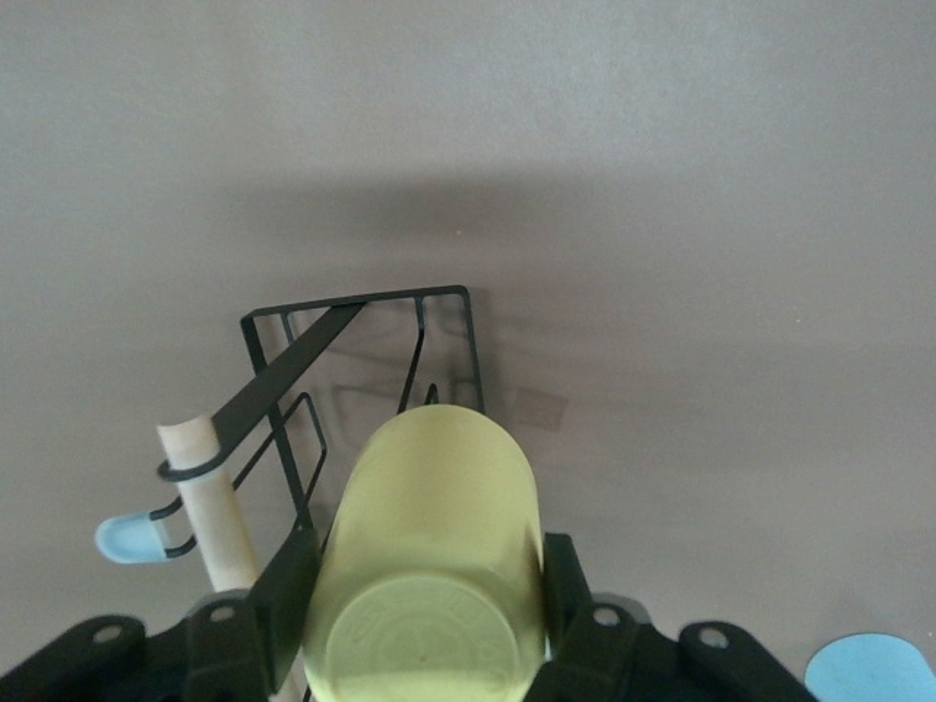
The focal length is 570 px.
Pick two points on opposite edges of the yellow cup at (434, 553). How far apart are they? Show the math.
Actual size ~ 5.6 cm
Edges: (323, 553), (543, 553)
Size in pixels = 543 - 323 = 220 px
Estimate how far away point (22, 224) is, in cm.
32.1
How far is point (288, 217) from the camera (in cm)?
30.7
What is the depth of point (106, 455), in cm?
37.4
